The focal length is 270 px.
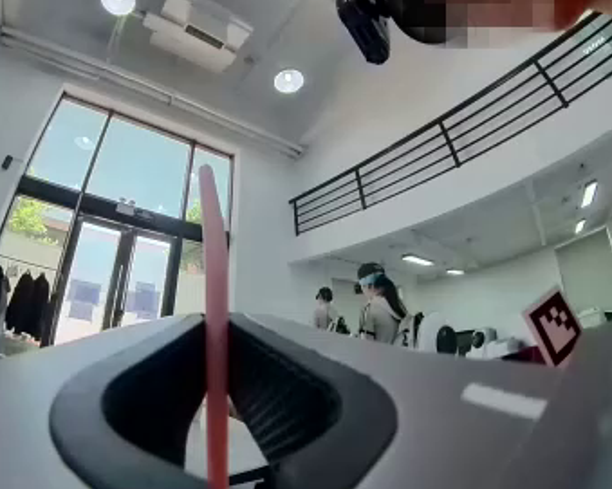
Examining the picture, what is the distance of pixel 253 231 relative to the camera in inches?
201.33

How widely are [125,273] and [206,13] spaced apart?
412.3 centimetres

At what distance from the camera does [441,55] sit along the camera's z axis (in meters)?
4.018

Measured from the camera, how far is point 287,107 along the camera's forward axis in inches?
230.96

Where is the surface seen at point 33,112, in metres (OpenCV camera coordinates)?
(-3.767, -1.741, 2.261)

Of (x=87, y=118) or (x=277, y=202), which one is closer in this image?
(x=87, y=118)

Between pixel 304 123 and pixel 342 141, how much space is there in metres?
1.397

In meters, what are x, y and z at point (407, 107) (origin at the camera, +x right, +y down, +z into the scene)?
(1.854, -2.244, 4.420)

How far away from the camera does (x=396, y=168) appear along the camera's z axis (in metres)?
4.542

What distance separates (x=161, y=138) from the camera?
4283 mm

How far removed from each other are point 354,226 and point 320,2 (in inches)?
153.33

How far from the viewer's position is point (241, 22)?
3253 mm

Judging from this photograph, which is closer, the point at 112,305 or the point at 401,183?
the point at 112,305

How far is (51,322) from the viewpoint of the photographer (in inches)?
96.78

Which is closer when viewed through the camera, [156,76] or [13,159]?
[13,159]

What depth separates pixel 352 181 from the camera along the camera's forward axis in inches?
198.41

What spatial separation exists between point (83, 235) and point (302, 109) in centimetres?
532.7
